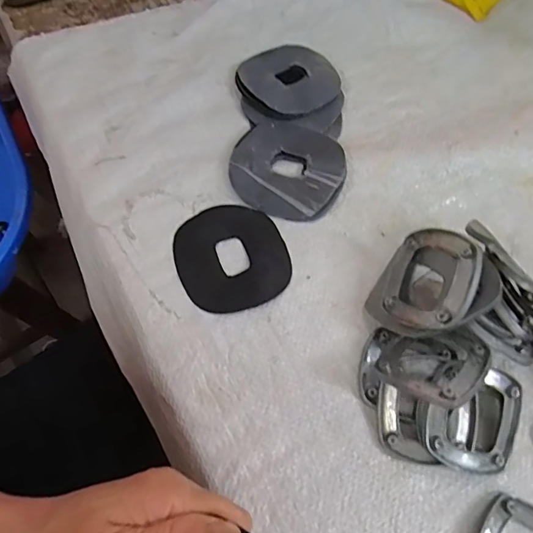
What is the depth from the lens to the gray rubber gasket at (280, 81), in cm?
39.4
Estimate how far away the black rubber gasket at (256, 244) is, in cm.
32.4
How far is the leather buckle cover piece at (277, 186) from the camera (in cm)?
35.5
